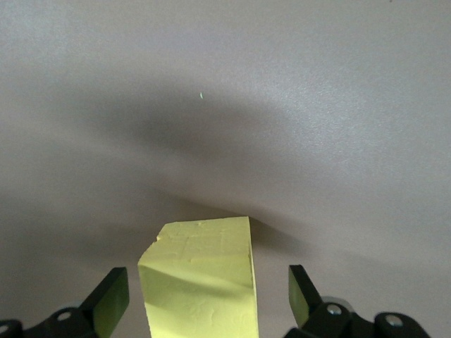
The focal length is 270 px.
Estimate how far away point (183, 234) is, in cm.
17.7
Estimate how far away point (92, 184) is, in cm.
20.0
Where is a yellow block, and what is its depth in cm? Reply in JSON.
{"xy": [196, 271], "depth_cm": 14.1}
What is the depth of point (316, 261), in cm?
19.8
